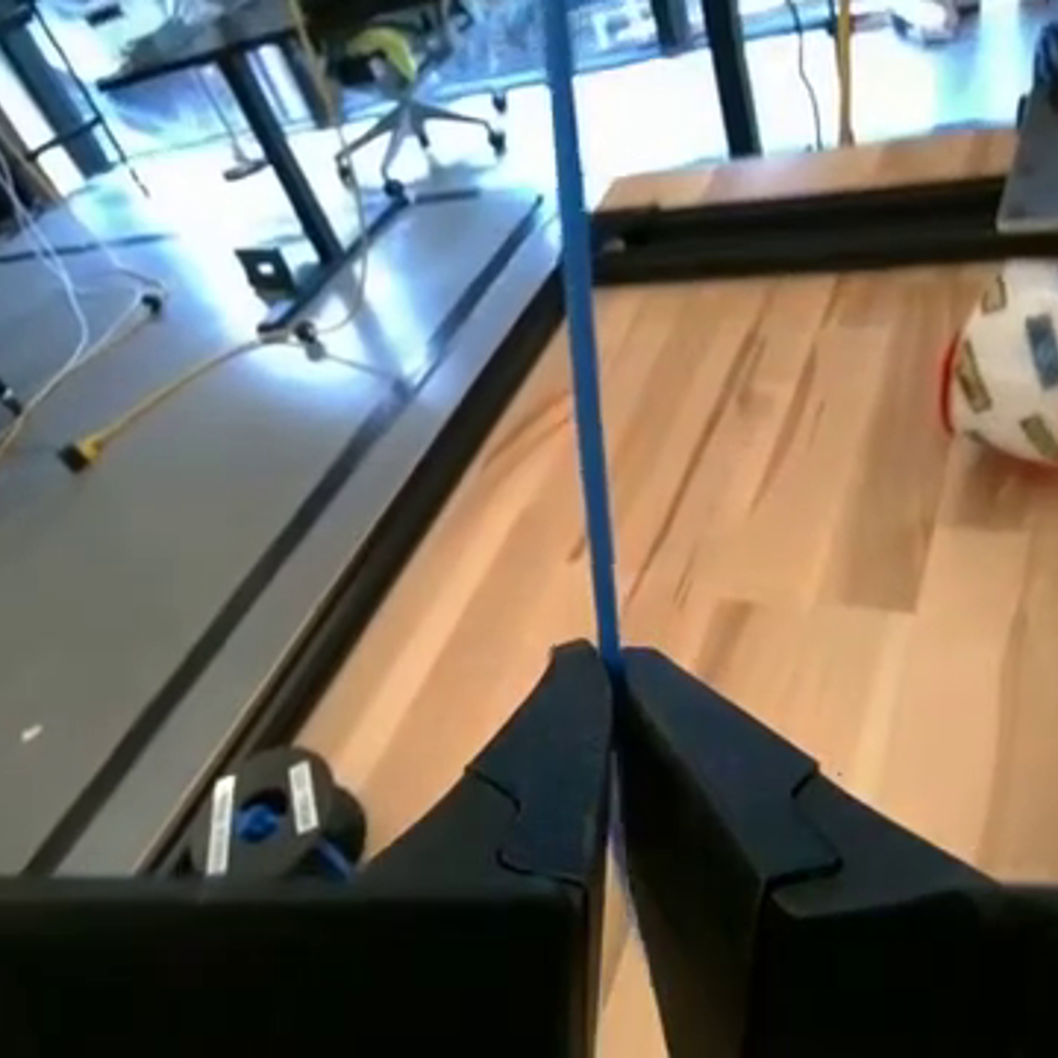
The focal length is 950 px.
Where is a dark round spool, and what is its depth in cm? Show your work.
Position in the image: (277, 853)
Opposite edges: (201, 814), (362, 814)
Size in the image = 362 - 201 = 161 px
Real size ~ 7.0 cm
Distance = focal length * real size / size in the image = 950 * 7.0 / 161 = 41.3 cm
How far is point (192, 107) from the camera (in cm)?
386.4
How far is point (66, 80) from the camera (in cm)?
397.5
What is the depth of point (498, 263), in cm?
272.9
